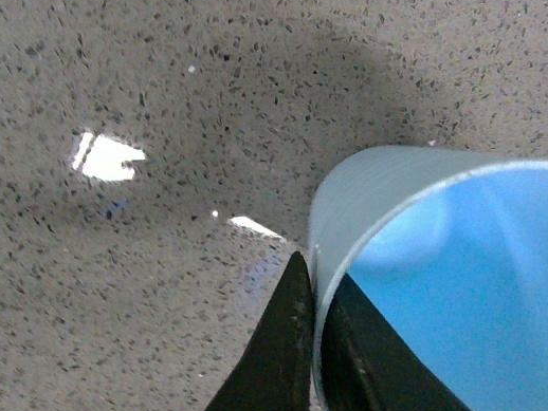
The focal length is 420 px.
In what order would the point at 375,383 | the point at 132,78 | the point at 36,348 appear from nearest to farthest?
the point at 375,383
the point at 132,78
the point at 36,348

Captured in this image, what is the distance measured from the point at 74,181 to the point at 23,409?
94 mm

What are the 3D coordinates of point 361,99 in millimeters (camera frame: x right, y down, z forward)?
(33, -40, 157)

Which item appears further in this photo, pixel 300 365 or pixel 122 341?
pixel 122 341

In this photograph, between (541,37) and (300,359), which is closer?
(300,359)

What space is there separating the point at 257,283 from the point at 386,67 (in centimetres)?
9.7

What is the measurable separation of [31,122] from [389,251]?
140mm

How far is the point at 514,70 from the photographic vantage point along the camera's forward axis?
17.0 cm

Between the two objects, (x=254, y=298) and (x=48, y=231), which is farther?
(x=254, y=298)

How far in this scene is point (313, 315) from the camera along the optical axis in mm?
82

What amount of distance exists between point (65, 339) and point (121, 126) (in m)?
0.084

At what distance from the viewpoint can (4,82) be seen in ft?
0.420

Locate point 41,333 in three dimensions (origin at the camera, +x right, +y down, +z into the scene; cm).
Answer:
(-8.6, 4.7, 15.6)

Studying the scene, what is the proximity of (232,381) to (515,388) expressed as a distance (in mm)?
95

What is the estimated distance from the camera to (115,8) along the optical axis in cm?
12.9

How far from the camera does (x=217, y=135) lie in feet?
0.486

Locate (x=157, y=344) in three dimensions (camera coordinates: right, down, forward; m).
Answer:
(-0.046, 0.055, 0.167)

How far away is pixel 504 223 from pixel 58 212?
15.1 centimetres

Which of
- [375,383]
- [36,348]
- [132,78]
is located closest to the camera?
[375,383]

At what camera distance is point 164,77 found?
0.455 feet

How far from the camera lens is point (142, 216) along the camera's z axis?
0.495 feet

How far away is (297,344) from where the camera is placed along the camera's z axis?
70 mm

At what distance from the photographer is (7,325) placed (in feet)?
0.499
